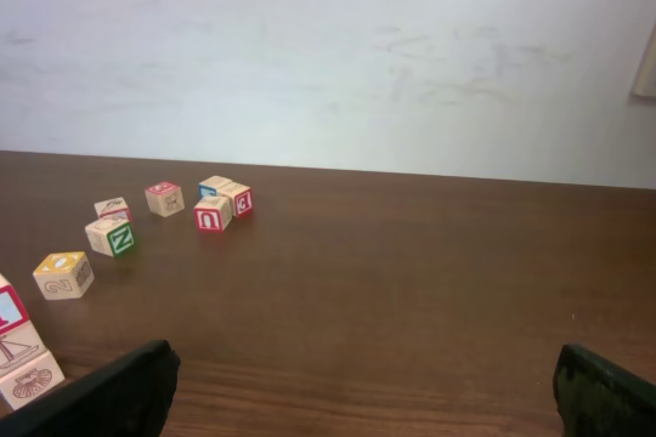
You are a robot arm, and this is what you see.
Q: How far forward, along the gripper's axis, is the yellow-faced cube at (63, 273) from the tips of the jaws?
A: 21.4 centimetres.
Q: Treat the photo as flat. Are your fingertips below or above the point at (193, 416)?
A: Above.
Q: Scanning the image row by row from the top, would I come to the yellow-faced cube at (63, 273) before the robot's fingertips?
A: Yes.
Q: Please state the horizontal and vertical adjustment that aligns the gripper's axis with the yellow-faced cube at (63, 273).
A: 26.1 centimetres left, then 11.4 centimetres down.
